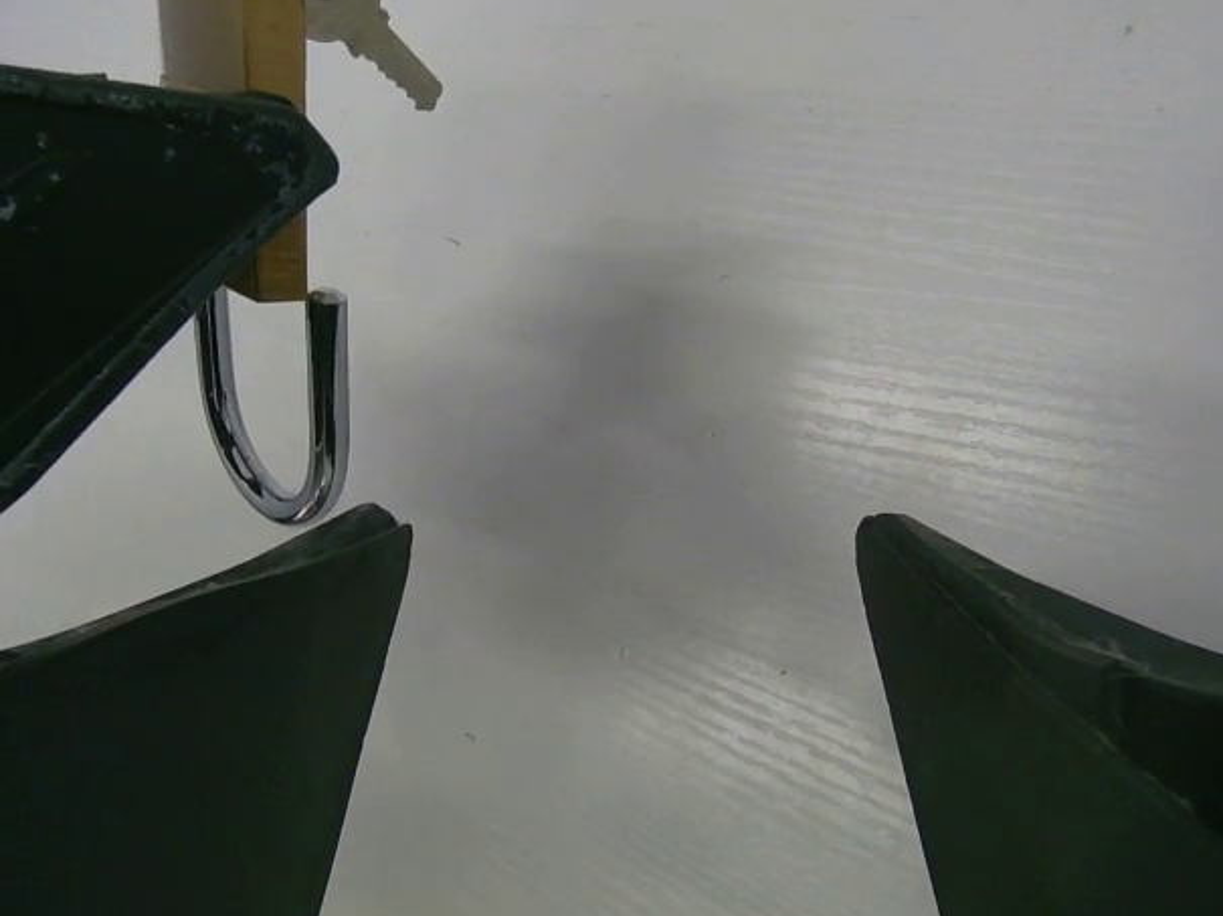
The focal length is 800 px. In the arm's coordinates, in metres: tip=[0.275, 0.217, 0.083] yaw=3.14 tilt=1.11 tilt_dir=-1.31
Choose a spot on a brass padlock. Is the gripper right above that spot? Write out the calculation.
Brass padlock: pixel (231, 23)
Going straight down, the gripper lands at: (763, 542)
Gap right in the picture ≈ -0.034 m
Gap up in the picture ≈ 0.075 m
Picture right, in the arm's axes = (cos(yaw), sin(yaw)) = (cos(3.14), sin(3.14)) = (-1.000, 0.002)
Picture up, in the arm's axes = (-sin(yaw), cos(yaw)) = (-0.002, -1.000)
Move = gap right × picture right + gap up × picture up = -0.034 × (-1.000, 0.002) + 0.075 × (-0.002, -1.000) = (0.034, -0.075) m
Goal = tip + move = (0.275, 0.217) + (0.034, -0.075) = (0.309, 0.142) m
Distance to move = √(0.034² + (-0.075)²) = 0.082 m
Lined up (within 0.02 m)? 0.082 ≥ 0.02, so no
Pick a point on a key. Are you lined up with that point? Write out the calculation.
Key: pixel (344, 13)
Going straight down, the gripper lands at: (763, 542)
Gap right in the picture ≈ -0.035 m
Gap up in the picture ≈ 0.091 m
Picture right, in the arm's axes = (cos(yaw), sin(yaw)) = (cos(3.14), sin(3.14)) = (-1.000, 0.002)
Picture up, in the arm's axes = (-sin(yaw), cos(yaw)) = (-0.002, -1.000)
Move = gap right × picture right + gap up × picture up = -0.035 × (-1.000, 0.002) + 0.091 × (-0.002, -1.000) = (0.035, -0.091) m
Goal = tip + move = (0.275, 0.217) + (0.035, -0.091) = (0.310, 0.126) m
Distance to move = √(0.035² + (-0.091)²) = 0.097 m
Lined up (within 0.02 m)? 0.097 ≥ 0.02, so no
